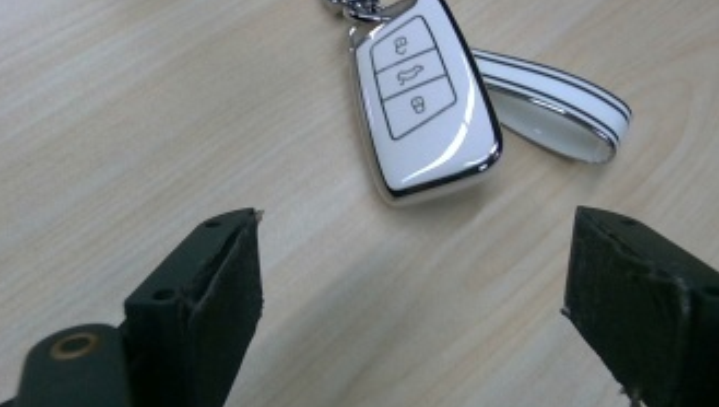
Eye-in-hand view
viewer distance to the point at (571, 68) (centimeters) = 18.0
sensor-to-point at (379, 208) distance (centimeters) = 15.2
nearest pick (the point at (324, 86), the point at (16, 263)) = point at (16, 263)
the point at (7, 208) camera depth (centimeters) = 14.3
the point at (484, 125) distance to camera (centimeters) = 13.8
